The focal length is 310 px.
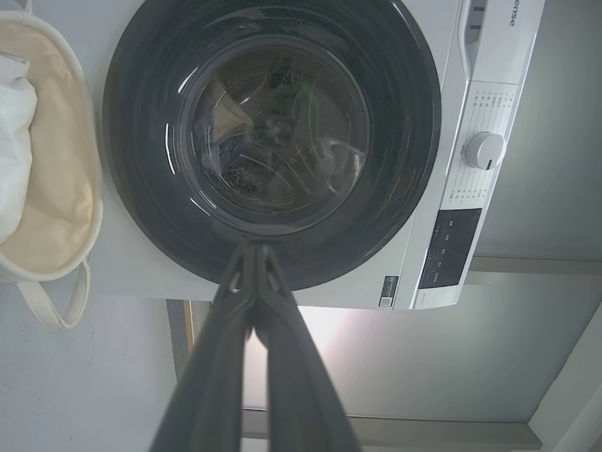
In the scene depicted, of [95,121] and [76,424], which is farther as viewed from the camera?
[76,424]

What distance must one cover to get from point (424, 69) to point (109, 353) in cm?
110.3

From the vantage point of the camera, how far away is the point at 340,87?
1.469 ft

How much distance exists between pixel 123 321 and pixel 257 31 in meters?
1.014

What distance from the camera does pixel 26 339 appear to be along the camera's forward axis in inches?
21.99

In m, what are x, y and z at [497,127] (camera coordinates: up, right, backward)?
(0.149, 0.296, -0.493)

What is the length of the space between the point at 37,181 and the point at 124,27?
0.902 ft

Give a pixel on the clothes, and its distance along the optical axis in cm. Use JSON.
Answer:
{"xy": [229, 129], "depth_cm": 56.9}

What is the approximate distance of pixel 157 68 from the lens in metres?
0.392

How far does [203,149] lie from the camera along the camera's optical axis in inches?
21.57

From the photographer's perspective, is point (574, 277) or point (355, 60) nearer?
point (355, 60)

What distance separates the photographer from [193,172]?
0.506 metres

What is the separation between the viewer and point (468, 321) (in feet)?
6.057

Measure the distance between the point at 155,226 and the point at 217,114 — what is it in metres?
0.229

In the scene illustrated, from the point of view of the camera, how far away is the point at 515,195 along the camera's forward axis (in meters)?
1.611

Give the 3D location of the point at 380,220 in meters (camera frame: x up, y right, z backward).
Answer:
(0.009, 0.121, -0.498)

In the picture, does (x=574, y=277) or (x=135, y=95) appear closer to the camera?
(x=135, y=95)

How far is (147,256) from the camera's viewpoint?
53.3cm
